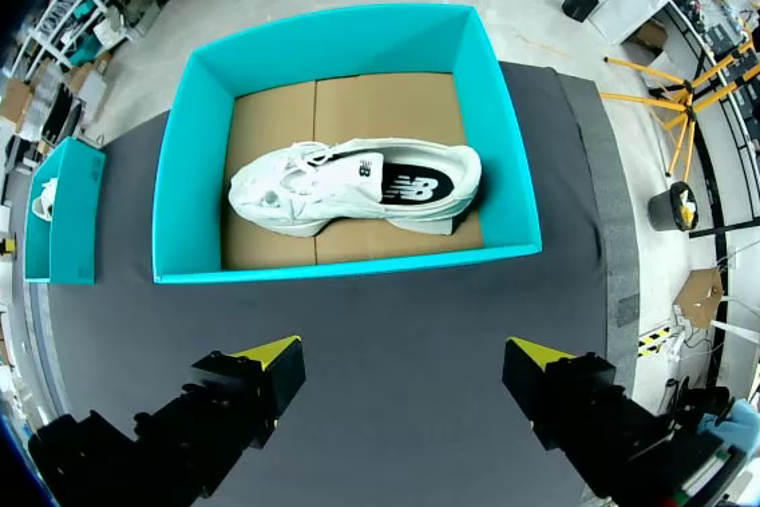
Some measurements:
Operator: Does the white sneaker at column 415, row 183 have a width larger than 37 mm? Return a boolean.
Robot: True
